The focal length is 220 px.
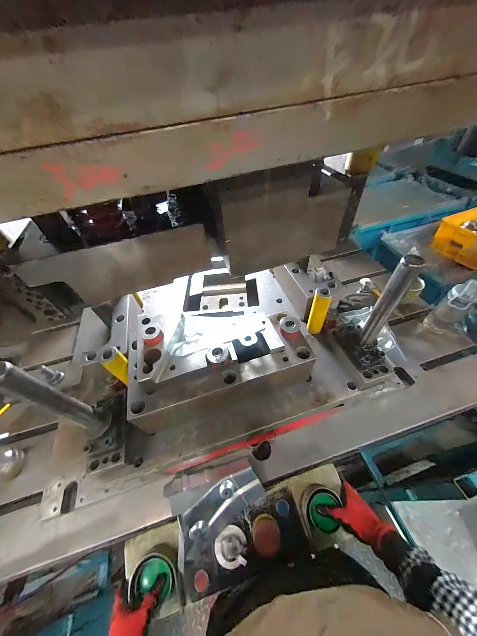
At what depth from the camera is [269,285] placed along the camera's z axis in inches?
29.50

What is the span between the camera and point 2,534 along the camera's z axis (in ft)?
1.588

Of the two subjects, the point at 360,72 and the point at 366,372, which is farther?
the point at 366,372

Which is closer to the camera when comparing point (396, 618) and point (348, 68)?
point (348, 68)

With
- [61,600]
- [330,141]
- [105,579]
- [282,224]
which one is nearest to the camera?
[330,141]

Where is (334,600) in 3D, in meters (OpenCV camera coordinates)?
(0.098, 0.288, 0.223)

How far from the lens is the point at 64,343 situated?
0.821 metres

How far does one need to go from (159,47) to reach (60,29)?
3.1 centimetres

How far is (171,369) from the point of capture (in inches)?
16.61

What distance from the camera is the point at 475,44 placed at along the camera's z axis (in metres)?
0.108

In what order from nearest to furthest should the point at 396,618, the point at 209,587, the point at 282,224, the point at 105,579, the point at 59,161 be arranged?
the point at 59,161
the point at 282,224
the point at 396,618
the point at 209,587
the point at 105,579

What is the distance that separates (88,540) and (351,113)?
2.743 feet

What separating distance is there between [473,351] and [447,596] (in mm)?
644

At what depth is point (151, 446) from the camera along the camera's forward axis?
0.459m

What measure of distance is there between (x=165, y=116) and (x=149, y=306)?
68.0cm

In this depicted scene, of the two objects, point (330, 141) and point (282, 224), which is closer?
point (330, 141)

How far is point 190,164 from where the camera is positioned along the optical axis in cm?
11.0

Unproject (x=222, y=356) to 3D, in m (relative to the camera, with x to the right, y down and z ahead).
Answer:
(-0.030, 0.075, 0.426)

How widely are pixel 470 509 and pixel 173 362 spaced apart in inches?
44.88

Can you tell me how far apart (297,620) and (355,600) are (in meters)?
0.062

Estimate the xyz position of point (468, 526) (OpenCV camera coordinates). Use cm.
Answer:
(76.7, 69.6, 73.1)

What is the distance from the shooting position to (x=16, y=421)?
628 millimetres

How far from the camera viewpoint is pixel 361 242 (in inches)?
77.49
